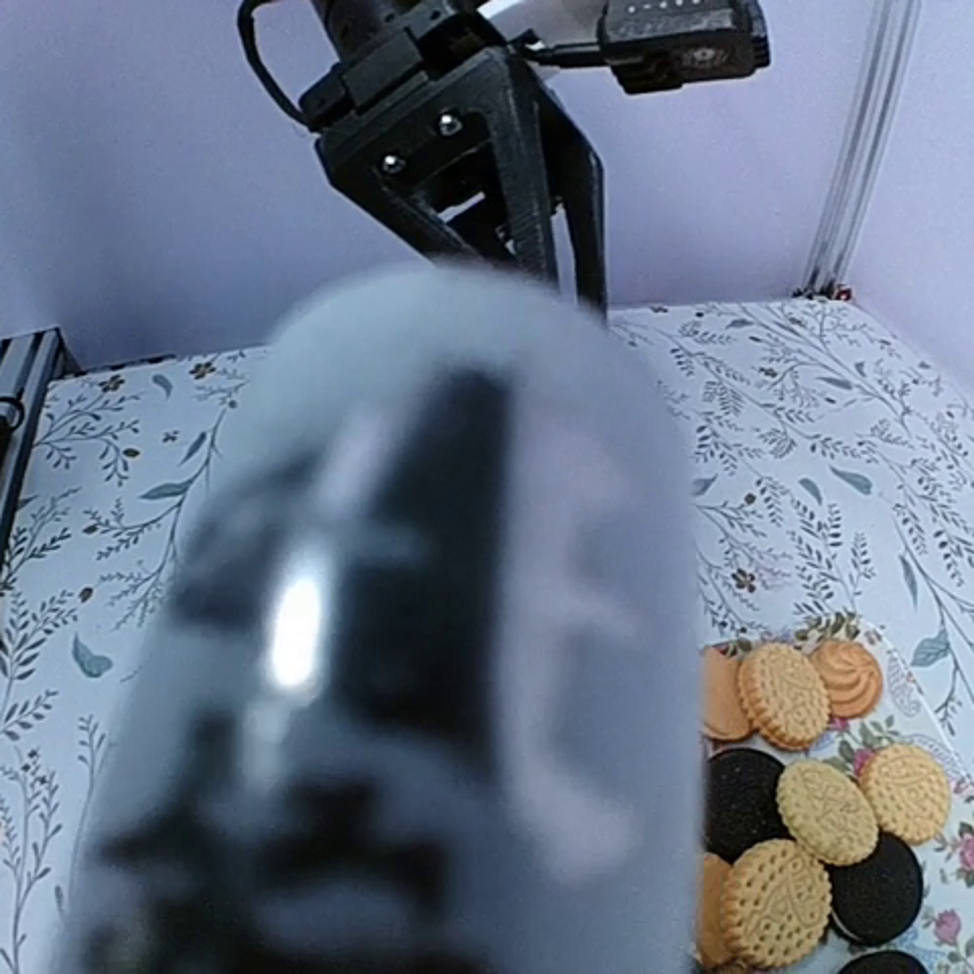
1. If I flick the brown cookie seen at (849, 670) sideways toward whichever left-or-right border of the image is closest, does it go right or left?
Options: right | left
right
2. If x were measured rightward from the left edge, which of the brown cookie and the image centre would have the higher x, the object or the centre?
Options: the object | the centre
the object
